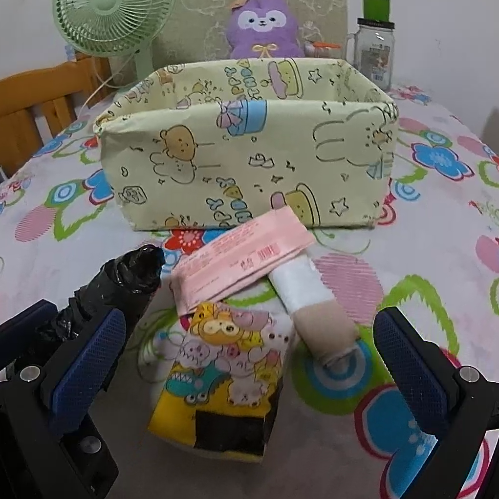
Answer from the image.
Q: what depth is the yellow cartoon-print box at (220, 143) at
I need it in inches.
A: 6.8 inches
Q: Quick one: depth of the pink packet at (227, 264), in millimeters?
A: 179 millimeters
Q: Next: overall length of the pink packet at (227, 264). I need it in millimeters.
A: 92 millimeters
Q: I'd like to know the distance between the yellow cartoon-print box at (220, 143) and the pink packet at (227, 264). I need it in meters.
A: 0.072 meters
